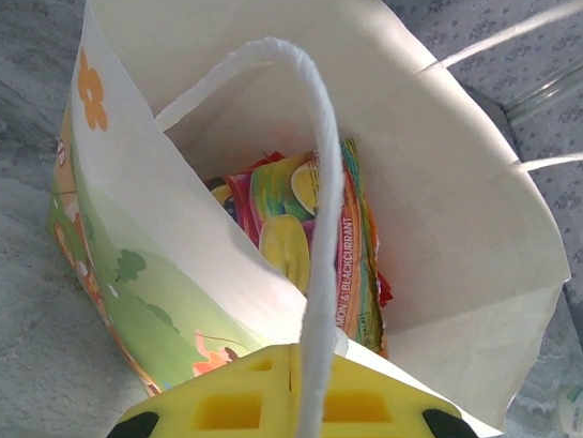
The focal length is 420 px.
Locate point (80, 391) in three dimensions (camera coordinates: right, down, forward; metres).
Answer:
(-0.152, 0.124, 0.299)

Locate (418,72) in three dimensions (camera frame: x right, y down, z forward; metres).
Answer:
(0.067, -0.077, 0.219)

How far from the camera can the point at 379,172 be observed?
0.898ft

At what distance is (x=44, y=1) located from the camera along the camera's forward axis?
39.8 centimetres

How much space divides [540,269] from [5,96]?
414 mm

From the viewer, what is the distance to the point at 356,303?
24.9cm

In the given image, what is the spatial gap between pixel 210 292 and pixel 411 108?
0.158m

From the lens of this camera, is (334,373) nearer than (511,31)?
Yes

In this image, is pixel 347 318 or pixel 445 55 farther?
pixel 445 55

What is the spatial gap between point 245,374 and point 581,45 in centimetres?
101.2

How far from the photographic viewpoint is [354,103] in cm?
24.6

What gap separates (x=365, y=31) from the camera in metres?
0.208

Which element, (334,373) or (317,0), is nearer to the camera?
(334,373)

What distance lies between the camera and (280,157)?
0.927 ft

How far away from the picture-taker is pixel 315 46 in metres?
0.219

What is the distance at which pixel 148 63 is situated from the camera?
0.584ft

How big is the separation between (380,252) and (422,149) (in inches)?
3.17

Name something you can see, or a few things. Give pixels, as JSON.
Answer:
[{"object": "white loop handle", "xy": [325, 177]}]
